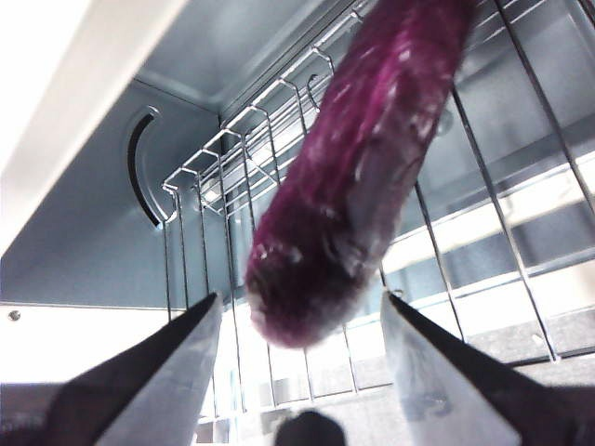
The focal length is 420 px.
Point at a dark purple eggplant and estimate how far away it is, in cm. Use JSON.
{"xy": [327, 228], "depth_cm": 12.7}
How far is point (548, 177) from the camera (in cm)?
19.2
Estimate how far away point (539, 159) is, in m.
0.195
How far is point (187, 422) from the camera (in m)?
0.095
